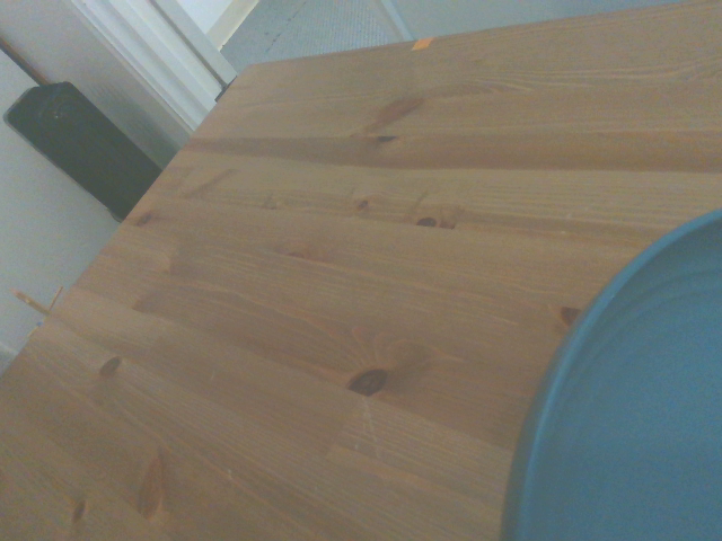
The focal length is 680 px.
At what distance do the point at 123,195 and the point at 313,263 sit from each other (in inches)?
67.18

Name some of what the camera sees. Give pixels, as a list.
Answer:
- plate (632, 395)

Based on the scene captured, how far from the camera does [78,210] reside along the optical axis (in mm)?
2166

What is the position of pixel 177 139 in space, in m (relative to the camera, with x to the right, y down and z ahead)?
(-0.574, -0.412, 2.152)

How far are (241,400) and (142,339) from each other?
0.569 ft

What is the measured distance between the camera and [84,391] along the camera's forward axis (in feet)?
2.07

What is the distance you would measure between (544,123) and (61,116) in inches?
68.59

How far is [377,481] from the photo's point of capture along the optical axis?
0.40 metres

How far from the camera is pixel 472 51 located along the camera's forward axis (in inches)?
25.01

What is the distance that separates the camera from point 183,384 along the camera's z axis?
1.829 ft

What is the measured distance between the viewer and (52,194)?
2.10 m

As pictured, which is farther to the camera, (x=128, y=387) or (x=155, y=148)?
(x=155, y=148)

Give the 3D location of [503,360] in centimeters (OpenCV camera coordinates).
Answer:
(8.4, 5.3, 40.3)

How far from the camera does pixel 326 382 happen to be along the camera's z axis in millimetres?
471

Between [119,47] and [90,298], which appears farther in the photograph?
[119,47]

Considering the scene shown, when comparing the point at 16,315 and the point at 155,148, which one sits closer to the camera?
the point at 16,315

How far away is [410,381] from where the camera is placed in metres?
0.43

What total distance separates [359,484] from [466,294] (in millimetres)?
138
